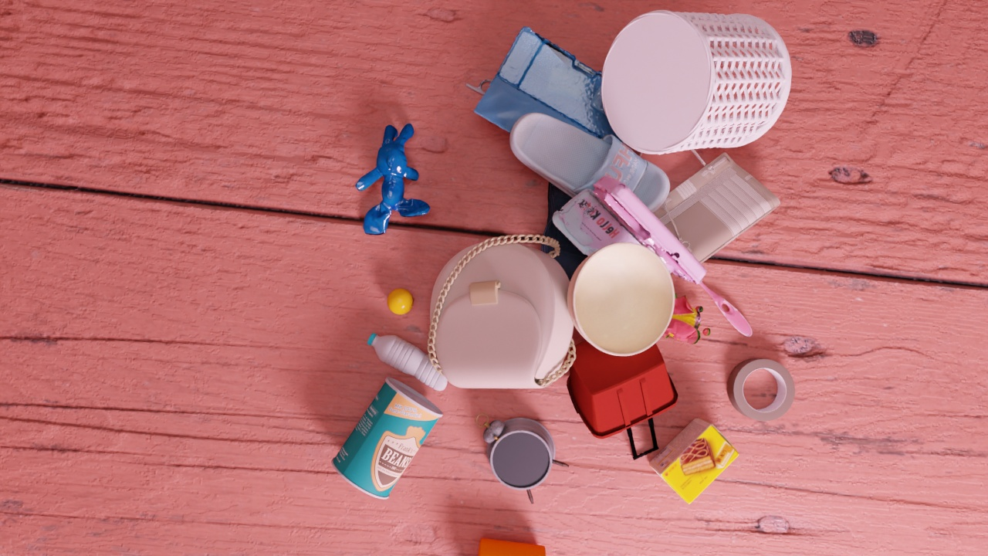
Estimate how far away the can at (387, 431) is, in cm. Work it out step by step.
Edges: (418, 392), (354, 487)
Physical size across the line of sight ≈ 16.7 cm
Size in the image = √((418 - 354)² + (487 - 392)²) = 115 px
Focal length ≈ 710 px
Distance = focal length · physical size / size in the image = 710 · 16.7 / 115 = 103.1 cm
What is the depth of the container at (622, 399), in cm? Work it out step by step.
Edges: (634, 355), (634, 460)
Physical size across the line of sight ≈ 15.5 cm
Size in the image = 460 - 355 = 105 px
Distance = focal length · physical size / size in the image = 710 · 15.5 / 105 = 104.8 cm
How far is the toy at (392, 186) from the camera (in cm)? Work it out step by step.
Edges: (388, 125), (407, 217)
Physical size across the line of sight ≈ 14.2 cm
Size in the image = √((407 - 388)² + (217 - 125)²) = 94 px
Distance = focal length · physical size / size in the image = 710 · 14.2 / 94 = 107.3 cm
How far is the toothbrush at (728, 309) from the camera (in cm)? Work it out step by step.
Edges: (704, 282), (750, 336)
Physical size across the line of sight ≈ 11.0 cm
Size in the image = √((750 - 704)² + (336 - 282)²) = 71 px
Distance = focal length · physical size / size in the image = 710 · 11.0 / 71 = 110.0 cm
